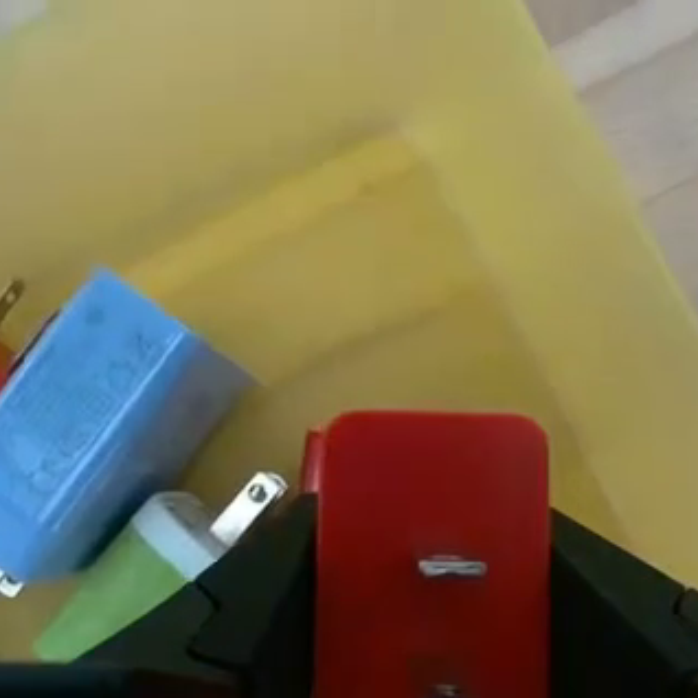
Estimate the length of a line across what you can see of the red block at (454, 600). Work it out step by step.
True size ≈ 2.7 cm
Edge pixels: (314, 600), (549, 600)
Size in the image = 549 − 314 = 235 px
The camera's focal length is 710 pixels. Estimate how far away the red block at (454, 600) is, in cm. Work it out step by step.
Depth = focal length × true size / size in the image = 710 × 2.7 / 235 = 8.2 cm
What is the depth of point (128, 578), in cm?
13.7
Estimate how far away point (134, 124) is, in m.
0.184
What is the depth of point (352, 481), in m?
0.086
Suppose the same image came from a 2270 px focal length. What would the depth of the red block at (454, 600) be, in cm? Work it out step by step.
Depth = focal length × true size / size in the image = 2270 × 2.7 / 235 = 26.1 cm
